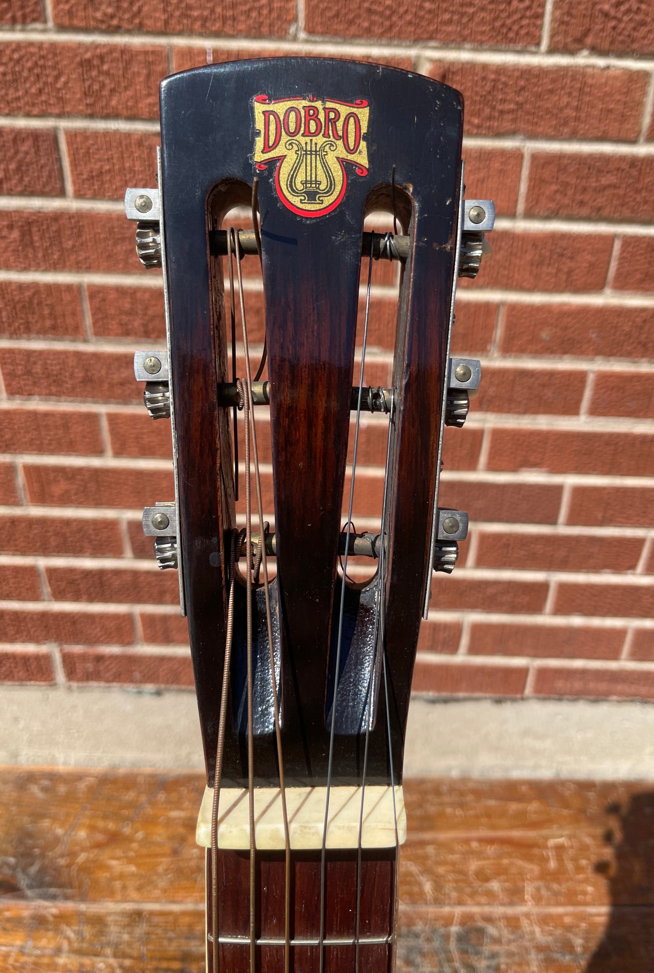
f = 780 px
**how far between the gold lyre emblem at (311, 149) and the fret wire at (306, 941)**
It's about 21.7 centimeters.

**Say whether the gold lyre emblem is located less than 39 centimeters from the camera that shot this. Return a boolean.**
True

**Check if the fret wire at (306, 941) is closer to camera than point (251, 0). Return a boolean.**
True

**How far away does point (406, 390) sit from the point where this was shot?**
About 19.0 centimeters from the camera.

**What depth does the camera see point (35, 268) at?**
About 30.5 centimeters.

